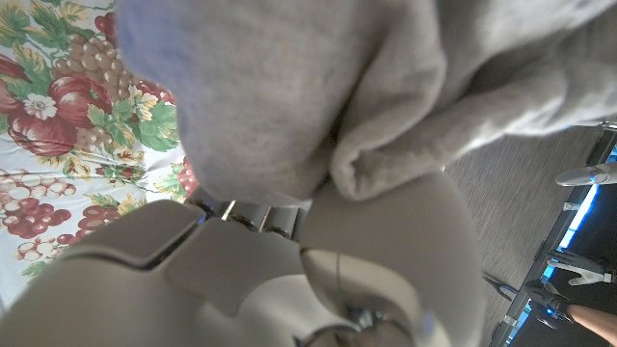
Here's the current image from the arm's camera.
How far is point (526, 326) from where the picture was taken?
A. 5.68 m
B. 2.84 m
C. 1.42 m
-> C
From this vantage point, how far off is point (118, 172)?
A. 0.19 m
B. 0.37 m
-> B
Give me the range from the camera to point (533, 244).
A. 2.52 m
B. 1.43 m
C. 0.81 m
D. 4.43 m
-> B
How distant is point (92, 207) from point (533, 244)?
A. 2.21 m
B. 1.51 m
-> A
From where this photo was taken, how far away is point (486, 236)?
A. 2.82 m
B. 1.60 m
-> B
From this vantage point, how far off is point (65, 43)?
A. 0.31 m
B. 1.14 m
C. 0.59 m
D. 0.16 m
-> A
